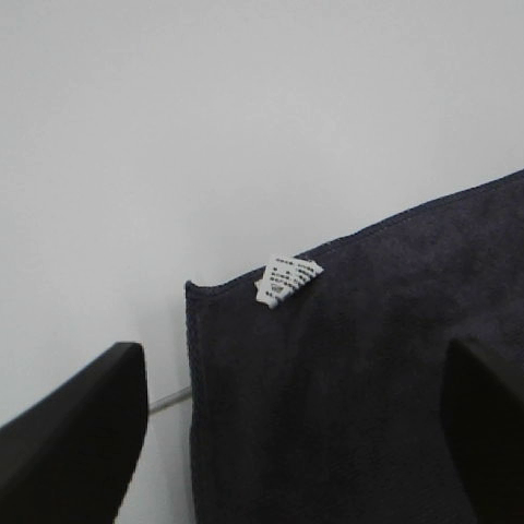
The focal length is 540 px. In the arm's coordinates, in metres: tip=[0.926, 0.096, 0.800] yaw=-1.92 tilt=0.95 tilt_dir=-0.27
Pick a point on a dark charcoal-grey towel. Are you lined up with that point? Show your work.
Dark charcoal-grey towel: at (316, 426)
Spot straight below the gripper: (312, 452)
Offset right in the image ≈ 0.001 m
Offset up in the image ≈ 0.009 m
Image right, in the arm's axes = (cos(yaw), sin(yaw)) = (cos(-1.92), sin(-1.92)) = (-0.342, -0.940)
Image up, in the arm's axes = (-sin(yaw), cos(yaw)) = (0.940, -0.342)
Move = offset right × image right + offset up × image up = 0.001 × (-0.342, -0.940) + 0.009 × (0.940, -0.342) = (0.008, -0.004) m
Goal = tip + move = (0.926, 0.096) + (0.008, -0.004) = (0.934, 0.092) m
Length of the move = √(0.008² + (-0.004)²) = 0.009 m
Lined up (within 0.02 m)? 0.009 < 0.02, so yes
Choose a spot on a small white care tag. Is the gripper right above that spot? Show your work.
Small white care tag: at (287, 273)
Spot straight below the gripper: (312, 452)
Offset right in the image ≈ -0.010 m
Offset up in the image ≈ 0.070 m
Image right, in the arm's axes = (cos(yaw), sin(yaw)) = (cos(-1.92), sin(-1.92)) = (-0.342, -0.940)
Image up, in the arm's axes = (-sin(yaw), cos(yaw)) = (0.940, -0.342)
Move = offset right × image right + offset up × image up = -0.010 × (-0.342, -0.940) + 0.070 × (0.940, -0.342) = (0.069, -0.015) m
Goal = tip + move = (0.926, 0.096) + (0.069, -0.015) = (0.995, 0.081) m
Length of the move = √(0.069² + (-0.015)²) = 0.071 m
Lined up (within 0.02 m)? 0.071 ≥ 0.02, so no
